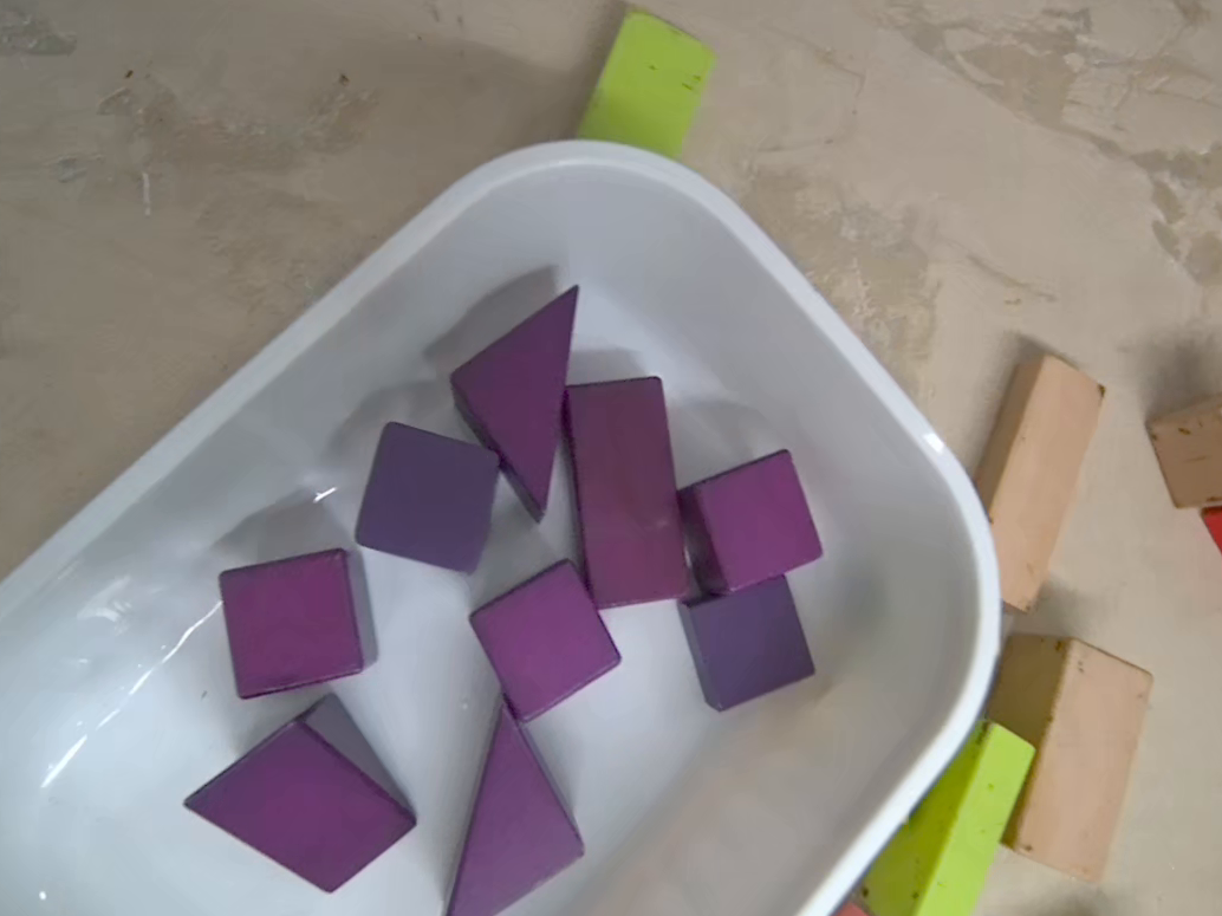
Q1. Measure longest side of the purple brick located at (615, 416). Roughly is fine.
A1. 6 cm.

Q2. Could a parallel gripper set to 6 cm close around the purple brick located at (615, 416)?
A2. Yes.

Q3. How far does the purple brick located at (615, 416) sit from the green block located at (922, 889)? Roughly is fine.
A3. 15 cm.

